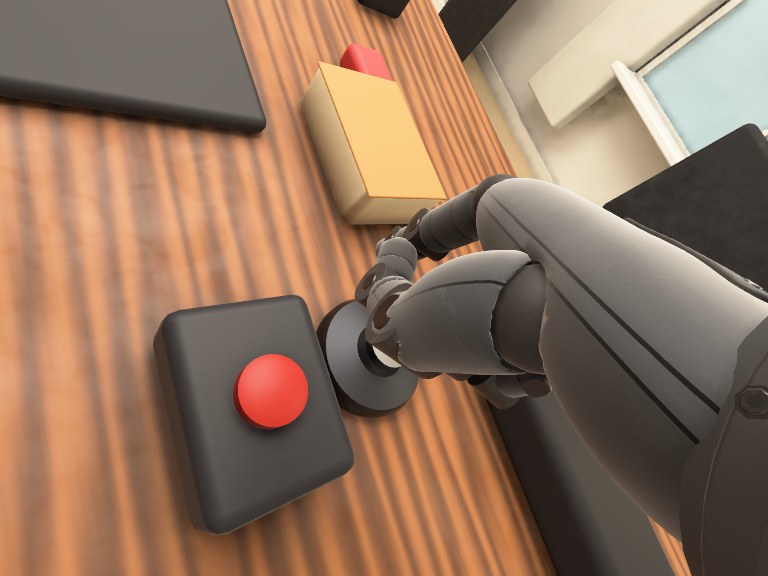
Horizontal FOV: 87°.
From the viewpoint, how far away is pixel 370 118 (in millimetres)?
389

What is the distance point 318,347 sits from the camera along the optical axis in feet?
0.857

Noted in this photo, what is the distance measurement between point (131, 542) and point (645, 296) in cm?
26.1

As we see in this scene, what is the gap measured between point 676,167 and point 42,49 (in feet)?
5.337

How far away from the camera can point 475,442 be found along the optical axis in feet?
1.212

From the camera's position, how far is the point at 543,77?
2255 millimetres

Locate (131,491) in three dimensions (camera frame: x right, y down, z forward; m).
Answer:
(-0.136, 0.110, 0.217)

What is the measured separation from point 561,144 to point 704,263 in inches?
105.13

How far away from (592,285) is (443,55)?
71.2 centimetres

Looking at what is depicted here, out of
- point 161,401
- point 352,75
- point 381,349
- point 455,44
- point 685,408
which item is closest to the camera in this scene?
point 685,408

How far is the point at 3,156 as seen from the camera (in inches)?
9.68

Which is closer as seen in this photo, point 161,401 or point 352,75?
point 161,401

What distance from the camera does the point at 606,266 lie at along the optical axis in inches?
2.80

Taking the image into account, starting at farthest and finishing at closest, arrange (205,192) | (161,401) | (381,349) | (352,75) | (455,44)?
(455,44) > (352,75) > (205,192) > (161,401) > (381,349)

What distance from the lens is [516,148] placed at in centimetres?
250.4

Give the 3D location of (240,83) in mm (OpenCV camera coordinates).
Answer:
(-127, -182, 357)

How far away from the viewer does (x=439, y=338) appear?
9.8cm

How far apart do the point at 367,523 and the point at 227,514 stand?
0.401 feet

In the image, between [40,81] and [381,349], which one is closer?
[381,349]

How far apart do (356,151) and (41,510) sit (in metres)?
0.315

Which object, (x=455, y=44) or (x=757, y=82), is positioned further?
(x=455, y=44)

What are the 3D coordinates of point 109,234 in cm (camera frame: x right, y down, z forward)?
(-17.9, -3.5, 26.3)

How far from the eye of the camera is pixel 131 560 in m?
0.206
